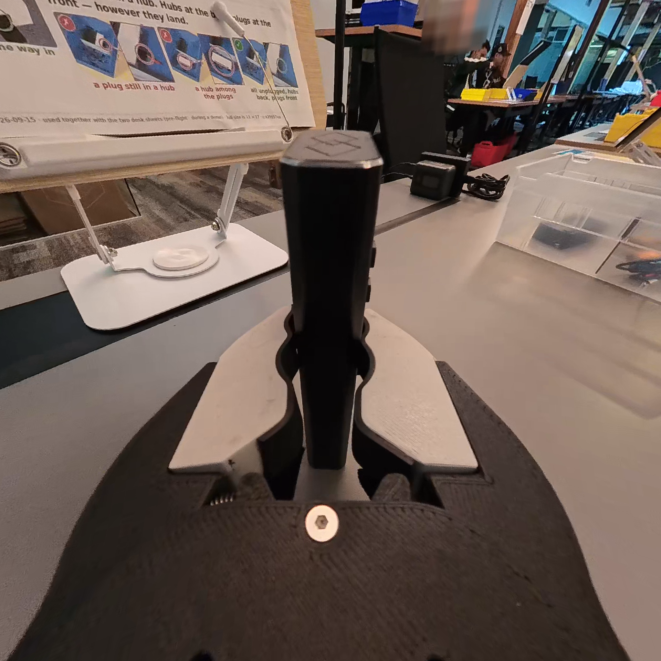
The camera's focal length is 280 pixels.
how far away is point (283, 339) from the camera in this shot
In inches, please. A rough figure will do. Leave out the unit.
4

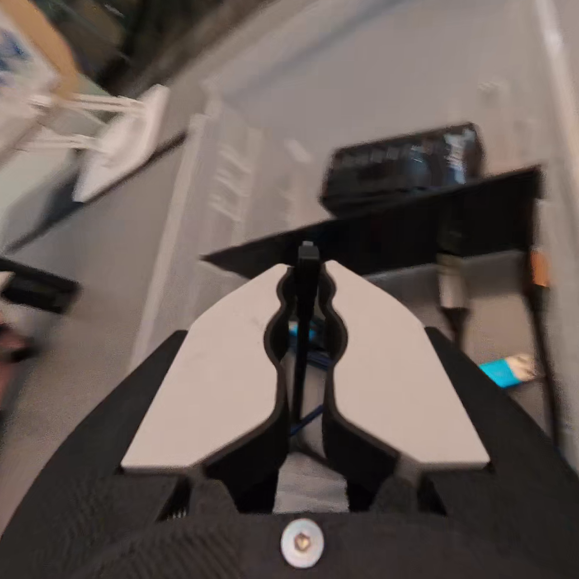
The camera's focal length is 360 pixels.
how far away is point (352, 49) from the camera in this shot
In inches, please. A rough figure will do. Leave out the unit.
9

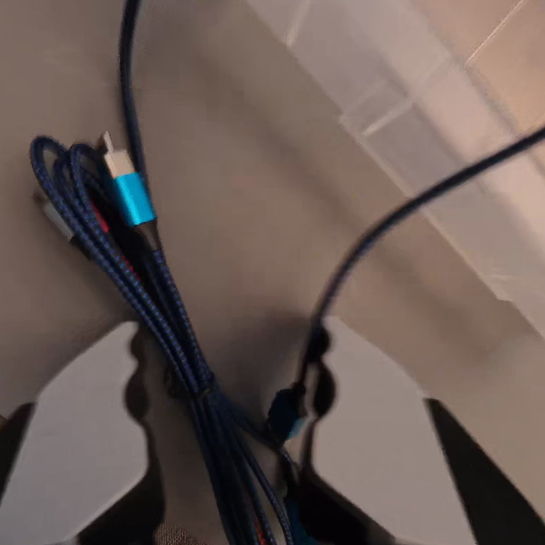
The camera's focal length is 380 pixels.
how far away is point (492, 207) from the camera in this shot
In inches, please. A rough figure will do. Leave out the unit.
4

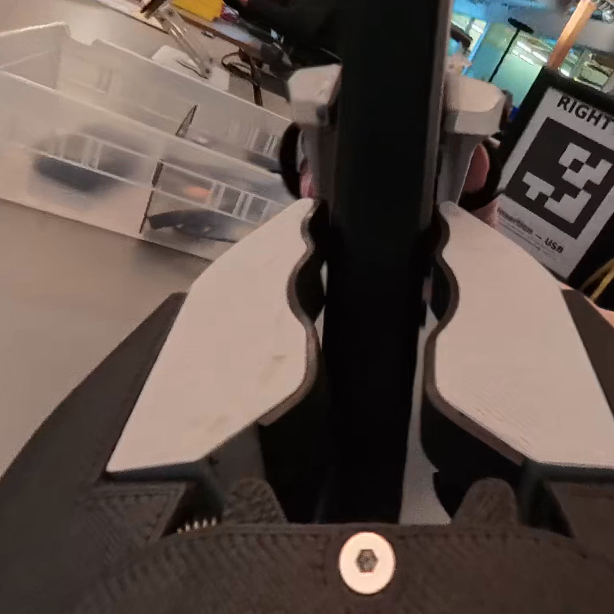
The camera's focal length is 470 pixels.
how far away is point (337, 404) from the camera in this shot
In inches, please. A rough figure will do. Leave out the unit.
5

